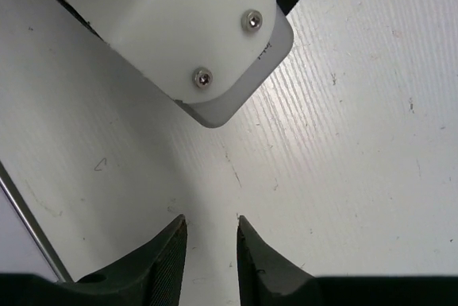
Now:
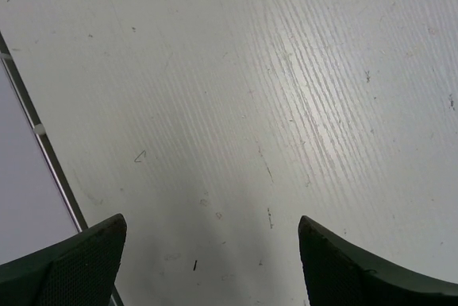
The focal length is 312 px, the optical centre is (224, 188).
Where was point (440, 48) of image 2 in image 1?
[402, 52]
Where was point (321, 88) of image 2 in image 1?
[287, 91]
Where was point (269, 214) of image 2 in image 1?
[238, 218]
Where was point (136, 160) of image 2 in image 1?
[96, 169]
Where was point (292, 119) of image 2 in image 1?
[259, 123]
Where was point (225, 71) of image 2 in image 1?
hidden
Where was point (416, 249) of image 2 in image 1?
[375, 244]
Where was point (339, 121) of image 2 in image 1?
[306, 124]
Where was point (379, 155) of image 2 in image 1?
[344, 157]
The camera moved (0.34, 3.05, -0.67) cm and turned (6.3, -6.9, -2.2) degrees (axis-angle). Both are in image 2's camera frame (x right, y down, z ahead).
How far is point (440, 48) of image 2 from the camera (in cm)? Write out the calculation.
Same point in image 1: (402, 52)
Lens distortion: small
With the camera's turn undone = (402, 52) rotated by (-6.3, 6.9, 2.2) degrees = (452, 90)
Shift in y = 90 - 48 = 42 px
Pixels from centre = 90 - 188 = -98 px
Depth = (focal length * move down - pixels from centre * move ahead) / shift = (312 * 3.05 - (-98) * (-0.67)) / 42 = (951.6 - 65.66) / 42 = 885.94 / 42 = 21.1 cm
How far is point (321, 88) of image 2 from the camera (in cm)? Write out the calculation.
Same point in image 1: (287, 91)
Lens distortion: small
With the camera's turn undone = (287, 91) rotated by (-6.3, 6.9, 2.2) degrees = (328, 128)
Shift in y = 128 - 88 = 40 px
Pixels from centre = 128 - 188 = -60 px
Depth = (focal length * move down - pixels from centre * move ahead) / shift = (312 * 3.05 - (-60) * (-0.67)) / 40 = (951.6 - 40.2) / 40 = 911.4 / 40 = 22.8 cm
